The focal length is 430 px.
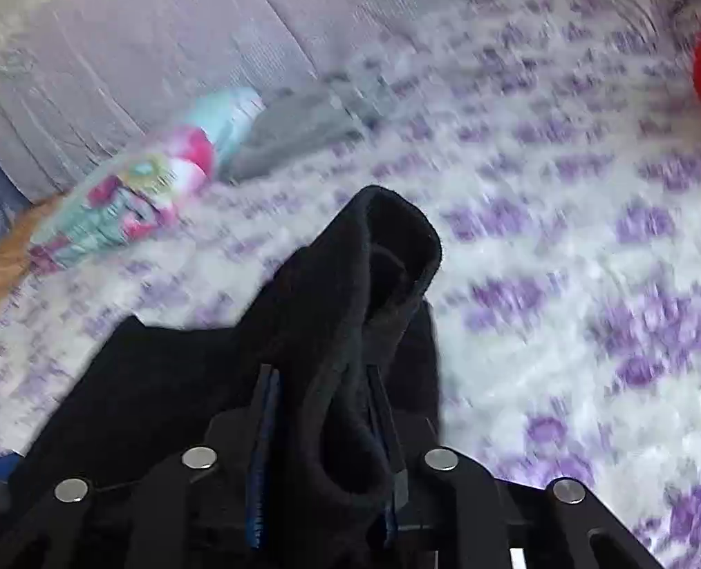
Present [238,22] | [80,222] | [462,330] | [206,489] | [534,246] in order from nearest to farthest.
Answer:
[206,489], [462,330], [534,246], [80,222], [238,22]

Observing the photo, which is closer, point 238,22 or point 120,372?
point 120,372

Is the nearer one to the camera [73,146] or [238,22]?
[238,22]

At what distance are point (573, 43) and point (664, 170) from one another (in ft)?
1.272

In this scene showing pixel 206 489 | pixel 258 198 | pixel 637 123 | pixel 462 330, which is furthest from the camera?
pixel 258 198

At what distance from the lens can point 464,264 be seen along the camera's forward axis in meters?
0.253

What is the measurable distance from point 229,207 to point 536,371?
0.469 meters

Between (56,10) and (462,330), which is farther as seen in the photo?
(56,10)

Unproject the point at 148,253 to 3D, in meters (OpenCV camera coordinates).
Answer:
(-0.253, -0.039, 0.493)

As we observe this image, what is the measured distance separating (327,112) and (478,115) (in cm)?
22.2

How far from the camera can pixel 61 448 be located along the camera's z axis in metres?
0.223

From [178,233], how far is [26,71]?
2.810 feet

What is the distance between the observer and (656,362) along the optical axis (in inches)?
5.63

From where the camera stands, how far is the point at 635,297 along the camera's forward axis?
0.576 feet

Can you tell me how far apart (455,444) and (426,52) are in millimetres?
655

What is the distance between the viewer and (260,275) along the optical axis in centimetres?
35.1

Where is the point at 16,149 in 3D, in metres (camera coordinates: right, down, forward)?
(-1.003, -0.404, 0.941)

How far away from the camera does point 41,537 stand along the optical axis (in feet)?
0.152

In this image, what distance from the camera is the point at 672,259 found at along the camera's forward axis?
0.181m

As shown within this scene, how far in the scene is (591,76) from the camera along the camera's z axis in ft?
1.476

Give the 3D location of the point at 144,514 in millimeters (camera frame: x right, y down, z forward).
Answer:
(-33, 38, 56)

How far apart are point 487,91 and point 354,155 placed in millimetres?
215

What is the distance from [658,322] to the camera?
15.7 cm
